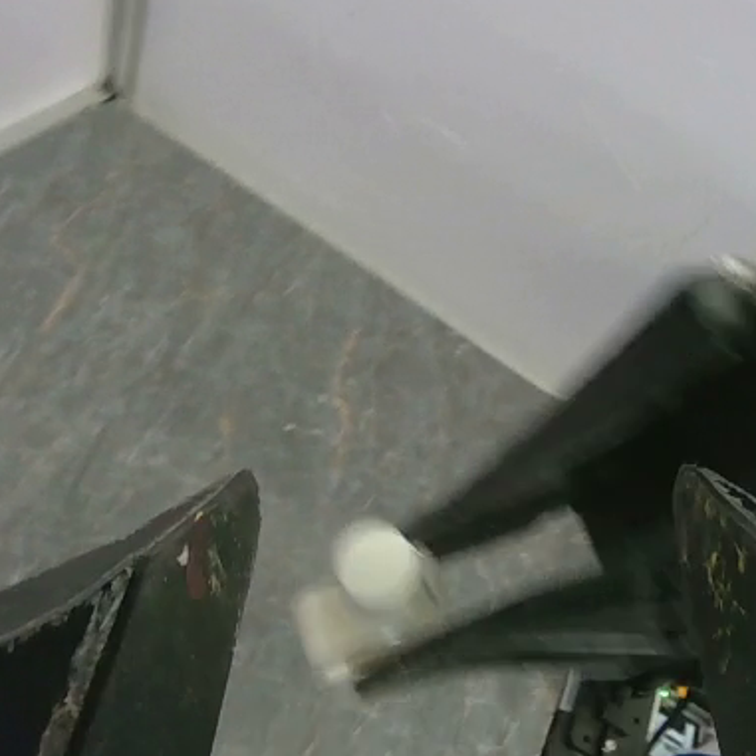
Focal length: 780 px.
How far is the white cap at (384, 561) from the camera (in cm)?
14.8
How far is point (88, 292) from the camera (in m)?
0.691
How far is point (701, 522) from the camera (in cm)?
13.4
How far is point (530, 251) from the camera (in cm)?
83.3
